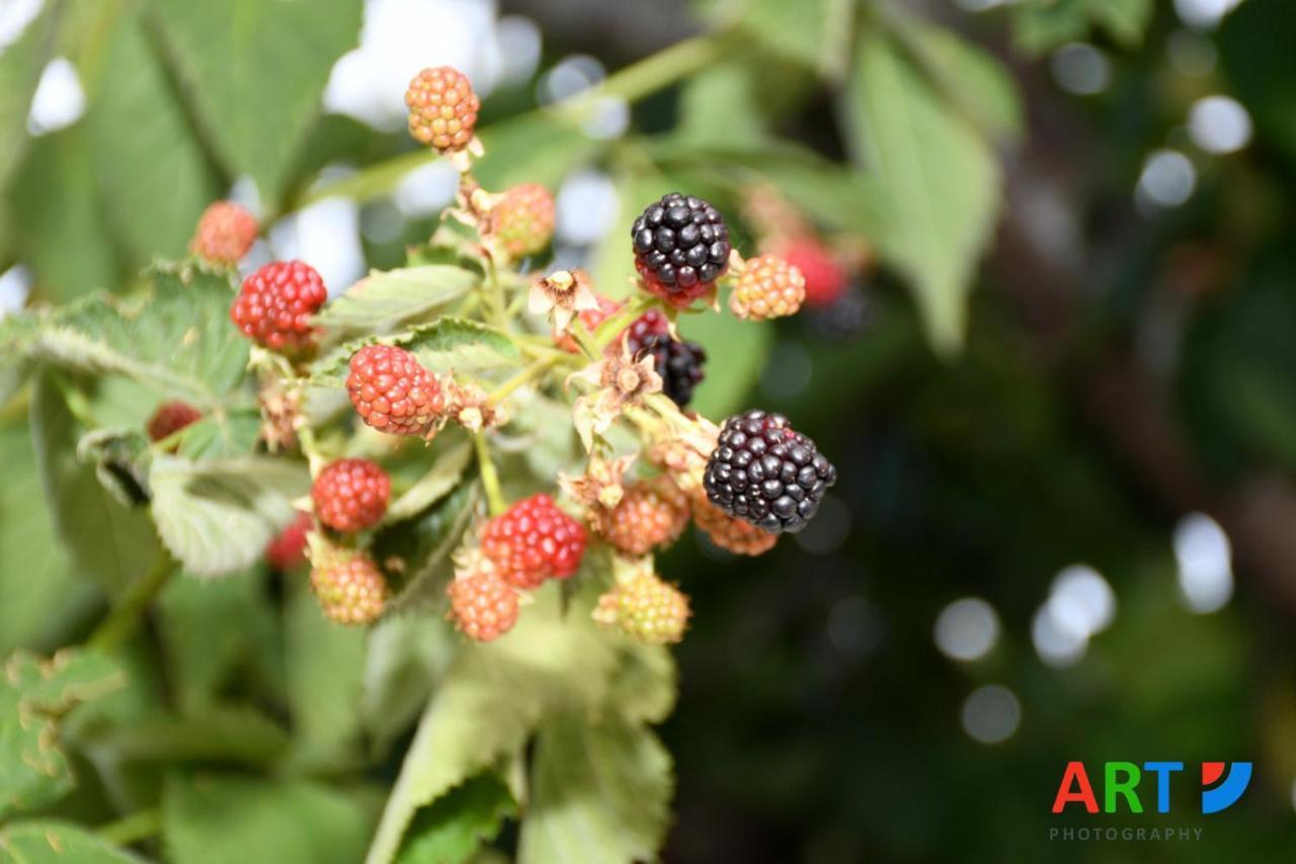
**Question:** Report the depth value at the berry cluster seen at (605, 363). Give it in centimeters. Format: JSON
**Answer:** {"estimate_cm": 27}

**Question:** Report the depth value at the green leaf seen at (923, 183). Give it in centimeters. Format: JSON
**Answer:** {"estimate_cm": 43}

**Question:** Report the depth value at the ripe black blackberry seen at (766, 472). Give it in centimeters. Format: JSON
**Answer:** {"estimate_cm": 27}

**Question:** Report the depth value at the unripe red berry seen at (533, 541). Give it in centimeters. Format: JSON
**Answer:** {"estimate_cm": 28}

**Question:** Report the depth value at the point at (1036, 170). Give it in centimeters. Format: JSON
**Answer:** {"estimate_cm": 59}

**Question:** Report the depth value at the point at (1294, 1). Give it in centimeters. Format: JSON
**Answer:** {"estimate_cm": 50}

